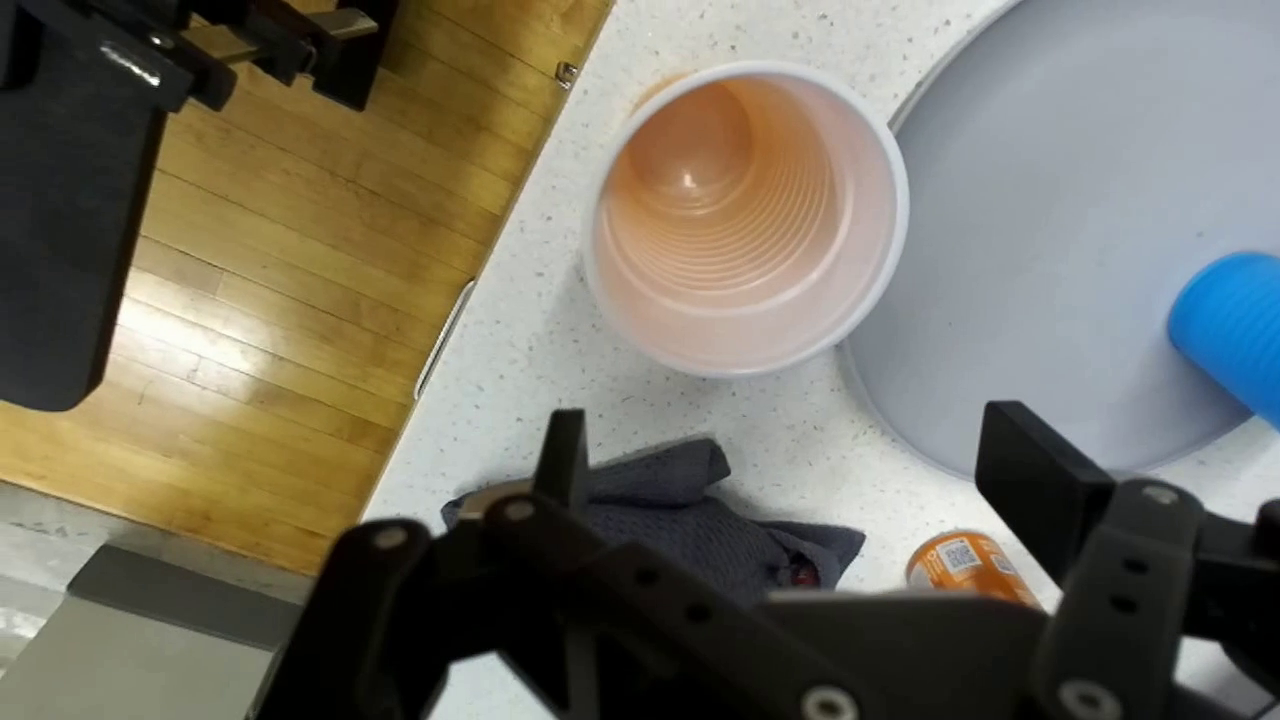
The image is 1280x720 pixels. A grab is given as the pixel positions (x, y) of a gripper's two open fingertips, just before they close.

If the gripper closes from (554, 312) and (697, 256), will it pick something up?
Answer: Yes

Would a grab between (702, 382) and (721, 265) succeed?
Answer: Yes

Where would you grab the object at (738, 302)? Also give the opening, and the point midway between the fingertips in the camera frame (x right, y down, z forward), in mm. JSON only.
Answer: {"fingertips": [[554, 157], [648, 162]], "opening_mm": 28, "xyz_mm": [-14, -58, 220]}

